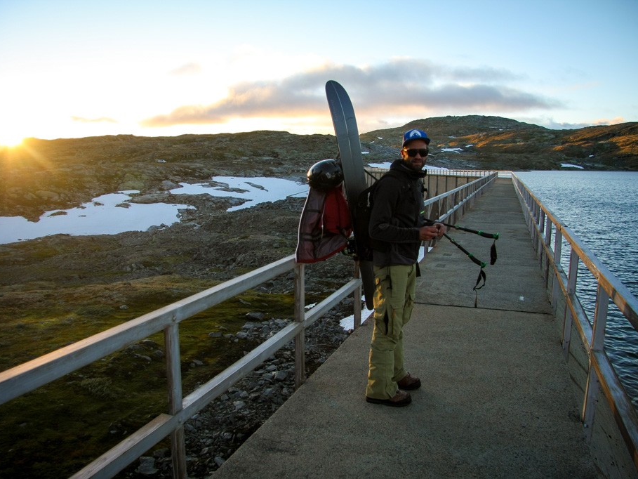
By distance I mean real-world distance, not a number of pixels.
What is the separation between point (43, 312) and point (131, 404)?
5.77 meters

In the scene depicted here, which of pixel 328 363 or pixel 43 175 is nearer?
pixel 328 363

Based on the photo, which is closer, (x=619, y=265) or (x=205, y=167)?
(x=619, y=265)

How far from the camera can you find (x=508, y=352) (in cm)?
498

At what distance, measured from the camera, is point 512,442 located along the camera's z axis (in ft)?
10.9

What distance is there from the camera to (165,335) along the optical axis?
102 inches

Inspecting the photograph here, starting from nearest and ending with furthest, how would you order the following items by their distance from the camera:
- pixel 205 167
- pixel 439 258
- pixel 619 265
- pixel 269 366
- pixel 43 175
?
pixel 269 366
pixel 439 258
pixel 619 265
pixel 43 175
pixel 205 167

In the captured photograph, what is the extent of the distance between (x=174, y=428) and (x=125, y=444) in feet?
1.29

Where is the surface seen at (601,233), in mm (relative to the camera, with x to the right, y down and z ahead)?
(15350, -325, 26774)

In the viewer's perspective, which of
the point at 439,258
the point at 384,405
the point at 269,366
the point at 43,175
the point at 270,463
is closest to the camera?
the point at 270,463

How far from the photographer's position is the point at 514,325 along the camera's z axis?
5.81 meters

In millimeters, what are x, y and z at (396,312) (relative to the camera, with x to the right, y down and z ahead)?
(572, 544, 3652)

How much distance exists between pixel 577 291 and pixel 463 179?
28.8 metres

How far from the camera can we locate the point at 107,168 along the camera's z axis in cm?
3966

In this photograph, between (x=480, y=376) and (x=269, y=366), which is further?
(x=269, y=366)

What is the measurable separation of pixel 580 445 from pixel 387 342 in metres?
1.42

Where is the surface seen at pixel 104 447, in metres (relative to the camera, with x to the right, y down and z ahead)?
(-2.14, 2.07, 4.91)

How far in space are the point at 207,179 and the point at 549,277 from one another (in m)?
36.8

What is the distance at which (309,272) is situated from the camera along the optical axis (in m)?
14.9

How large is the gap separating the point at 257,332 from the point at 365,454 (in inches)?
226

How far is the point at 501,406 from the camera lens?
12.6 feet

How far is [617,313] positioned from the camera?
1167 centimetres

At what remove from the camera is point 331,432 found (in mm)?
3454
